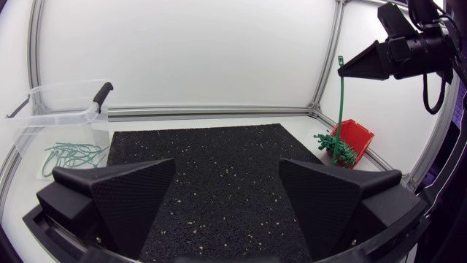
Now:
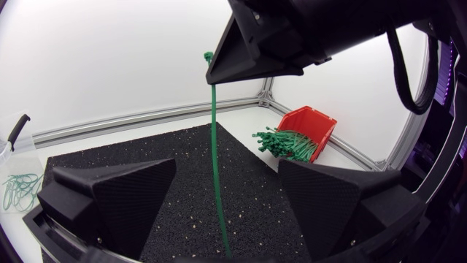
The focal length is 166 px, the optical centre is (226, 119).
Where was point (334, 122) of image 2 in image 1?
[372, 135]
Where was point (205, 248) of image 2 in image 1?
[286, 217]
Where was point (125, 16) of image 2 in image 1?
[212, 17]
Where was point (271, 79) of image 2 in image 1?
[322, 93]
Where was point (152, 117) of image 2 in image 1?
[225, 111]
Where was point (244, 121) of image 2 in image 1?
[298, 126]
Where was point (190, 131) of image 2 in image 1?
[259, 127]
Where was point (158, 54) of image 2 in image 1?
[237, 57]
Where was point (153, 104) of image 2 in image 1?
[225, 100]
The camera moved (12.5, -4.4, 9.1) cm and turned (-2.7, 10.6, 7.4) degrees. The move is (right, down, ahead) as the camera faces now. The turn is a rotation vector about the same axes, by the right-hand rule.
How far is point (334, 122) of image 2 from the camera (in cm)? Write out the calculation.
In image 1: (372, 135)
Lens distortion: too large to triangulate
Estimated depth ≈ 51.1 cm
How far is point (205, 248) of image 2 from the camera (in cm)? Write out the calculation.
In image 1: (286, 217)
Lens distortion: too large to triangulate
Estimated depth ≈ 21.2 cm
